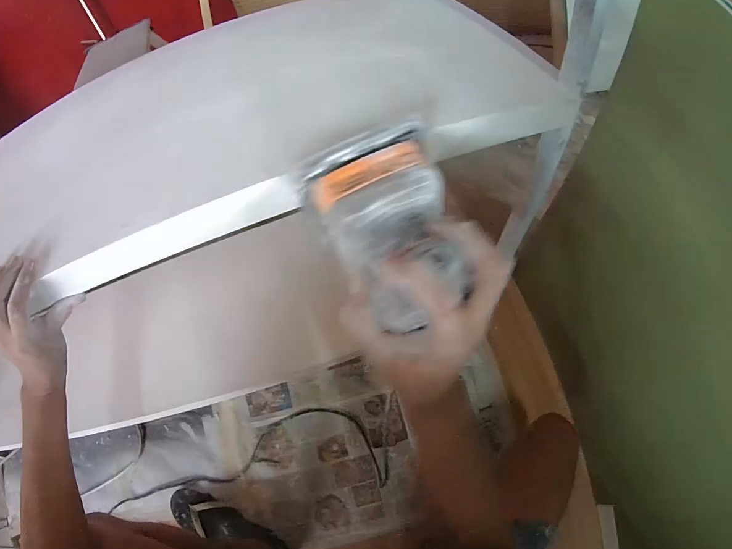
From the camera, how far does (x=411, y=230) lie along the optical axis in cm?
24.5

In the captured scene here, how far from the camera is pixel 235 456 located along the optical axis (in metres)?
0.725

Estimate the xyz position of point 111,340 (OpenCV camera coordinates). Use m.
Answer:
(-0.585, 0.158, 0.730)

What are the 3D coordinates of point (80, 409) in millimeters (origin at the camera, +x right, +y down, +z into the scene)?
(-663, 333, 671)

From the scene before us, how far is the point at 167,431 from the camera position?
73.7cm

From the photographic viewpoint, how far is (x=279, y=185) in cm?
26.4

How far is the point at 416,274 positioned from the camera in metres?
0.209

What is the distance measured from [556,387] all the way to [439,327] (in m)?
0.753

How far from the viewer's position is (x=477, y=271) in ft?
0.761

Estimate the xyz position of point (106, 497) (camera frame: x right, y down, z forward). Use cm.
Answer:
(-59.9, 56.1, 64.6)

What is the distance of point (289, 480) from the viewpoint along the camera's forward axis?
0.718 meters

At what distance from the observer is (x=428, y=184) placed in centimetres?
24.4

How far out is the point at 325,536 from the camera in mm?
656
